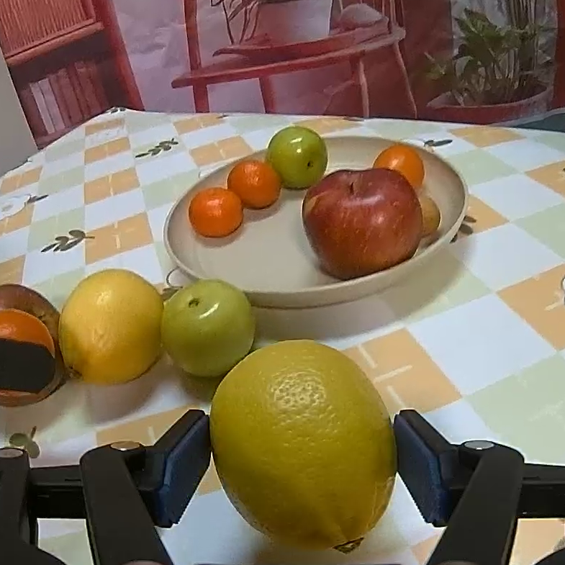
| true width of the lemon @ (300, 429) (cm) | 5 |
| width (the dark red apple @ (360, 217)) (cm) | 6 |
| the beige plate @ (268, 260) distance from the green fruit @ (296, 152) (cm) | 9 |
